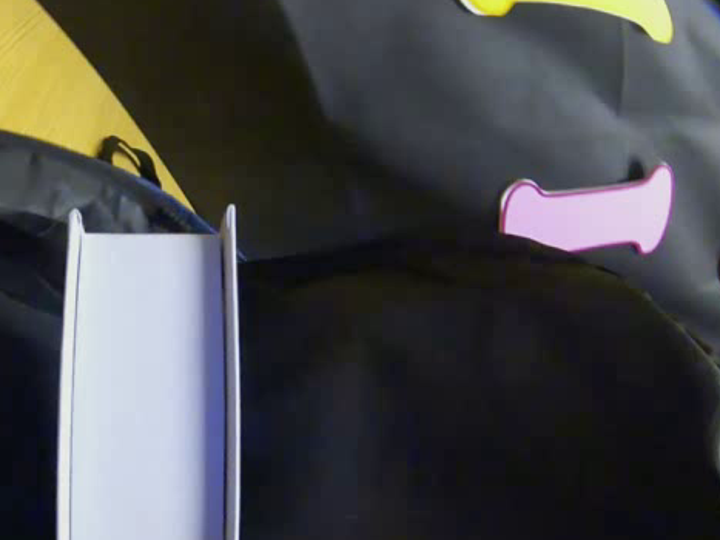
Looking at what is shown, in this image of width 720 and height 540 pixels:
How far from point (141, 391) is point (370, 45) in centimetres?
37.4

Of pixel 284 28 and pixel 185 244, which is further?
pixel 284 28

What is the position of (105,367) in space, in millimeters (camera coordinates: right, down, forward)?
(-55, 23, 93)

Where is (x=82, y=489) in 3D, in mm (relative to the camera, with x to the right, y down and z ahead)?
(-55, 51, 79)

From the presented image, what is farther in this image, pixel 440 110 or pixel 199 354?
pixel 440 110

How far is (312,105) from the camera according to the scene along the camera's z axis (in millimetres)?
427

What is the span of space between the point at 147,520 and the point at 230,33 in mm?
390

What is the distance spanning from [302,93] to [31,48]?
0.751ft

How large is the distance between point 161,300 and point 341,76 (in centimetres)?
36.1

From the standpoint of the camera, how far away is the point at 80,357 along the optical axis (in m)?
0.09

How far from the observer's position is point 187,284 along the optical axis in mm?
108

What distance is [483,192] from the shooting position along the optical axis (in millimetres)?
521

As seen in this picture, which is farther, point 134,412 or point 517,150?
point 517,150

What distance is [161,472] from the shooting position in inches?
3.45

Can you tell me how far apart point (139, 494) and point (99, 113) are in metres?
0.42

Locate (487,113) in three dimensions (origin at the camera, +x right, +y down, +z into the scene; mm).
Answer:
(133, -167, 431)

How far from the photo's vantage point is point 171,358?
10.0 cm

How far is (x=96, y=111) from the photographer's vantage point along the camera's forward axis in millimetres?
385

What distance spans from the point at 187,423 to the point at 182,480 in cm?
1.4

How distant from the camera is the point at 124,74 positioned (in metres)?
0.38

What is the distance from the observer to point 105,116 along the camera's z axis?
1.317 feet
